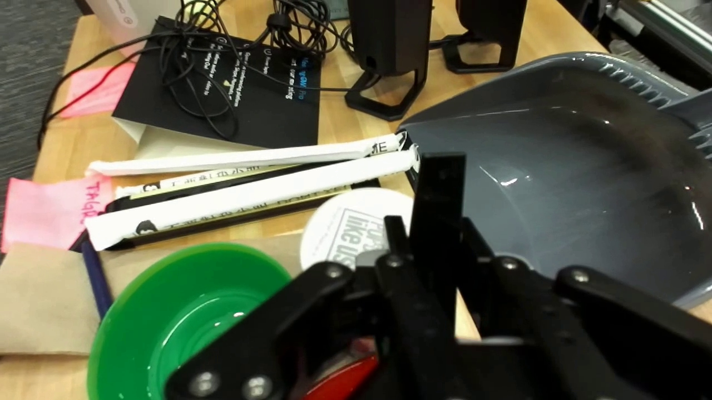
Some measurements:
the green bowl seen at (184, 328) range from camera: 0.270 m
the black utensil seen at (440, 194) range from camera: 0.151 m
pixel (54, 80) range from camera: 1.893 m
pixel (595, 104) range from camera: 0.357 m
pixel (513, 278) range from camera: 0.117 m
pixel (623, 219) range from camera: 0.314 m
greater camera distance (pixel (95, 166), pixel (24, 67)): pixel (24, 67)
